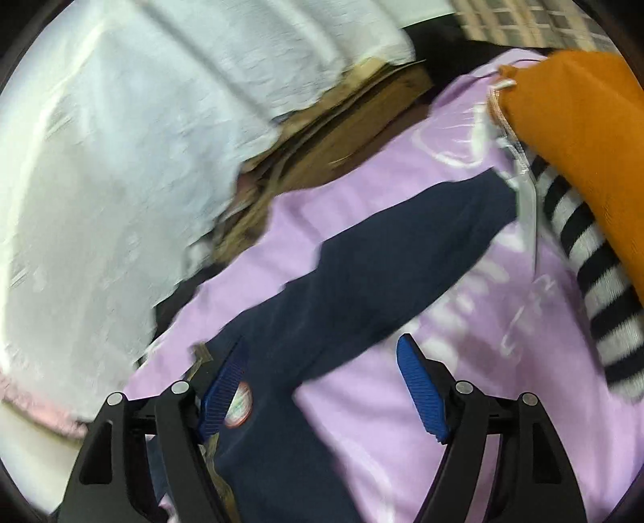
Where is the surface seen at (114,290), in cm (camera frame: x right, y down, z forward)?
(-54.6, 4.5, 47.2)

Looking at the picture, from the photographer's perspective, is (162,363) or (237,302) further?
(162,363)

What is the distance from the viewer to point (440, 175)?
22.4 centimetres

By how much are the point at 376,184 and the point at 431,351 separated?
0.633ft

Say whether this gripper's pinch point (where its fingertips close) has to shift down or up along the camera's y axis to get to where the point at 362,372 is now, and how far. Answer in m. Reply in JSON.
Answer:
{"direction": "down", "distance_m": 0.048}

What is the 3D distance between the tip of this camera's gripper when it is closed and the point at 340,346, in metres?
0.092

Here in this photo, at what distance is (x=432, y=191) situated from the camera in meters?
0.218

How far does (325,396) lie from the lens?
0.204 metres

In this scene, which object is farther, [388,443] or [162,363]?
[162,363]

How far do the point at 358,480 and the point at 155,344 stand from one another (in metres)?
0.553

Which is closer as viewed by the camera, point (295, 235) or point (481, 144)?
point (481, 144)

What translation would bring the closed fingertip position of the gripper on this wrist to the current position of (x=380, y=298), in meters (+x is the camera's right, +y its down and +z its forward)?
(0.048, -0.015, 0.081)

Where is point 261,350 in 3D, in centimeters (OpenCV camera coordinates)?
(-7.2, 8.8, 26.9)

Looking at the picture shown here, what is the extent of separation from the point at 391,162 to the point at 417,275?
0.158 m

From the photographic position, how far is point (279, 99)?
38.7 centimetres

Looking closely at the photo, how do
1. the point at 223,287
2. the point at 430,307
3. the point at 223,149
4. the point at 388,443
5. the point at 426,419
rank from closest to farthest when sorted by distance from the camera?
the point at 426,419, the point at 388,443, the point at 430,307, the point at 223,287, the point at 223,149

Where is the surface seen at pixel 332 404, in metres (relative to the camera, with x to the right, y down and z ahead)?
(0.008, 0.115, 0.195)

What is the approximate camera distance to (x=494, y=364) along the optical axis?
13.1 cm

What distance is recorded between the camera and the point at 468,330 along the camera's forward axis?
0.156m

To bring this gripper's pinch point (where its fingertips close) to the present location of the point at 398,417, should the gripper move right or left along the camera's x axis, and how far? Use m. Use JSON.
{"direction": "right", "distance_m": 0.054}

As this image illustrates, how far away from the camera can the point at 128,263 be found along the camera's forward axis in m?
0.464

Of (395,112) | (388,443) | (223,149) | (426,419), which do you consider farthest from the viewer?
(395,112)

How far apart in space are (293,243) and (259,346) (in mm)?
130

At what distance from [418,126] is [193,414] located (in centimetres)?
38.2

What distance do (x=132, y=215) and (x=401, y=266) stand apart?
541mm

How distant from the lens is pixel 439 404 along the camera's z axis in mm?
66

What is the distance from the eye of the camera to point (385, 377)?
183 millimetres
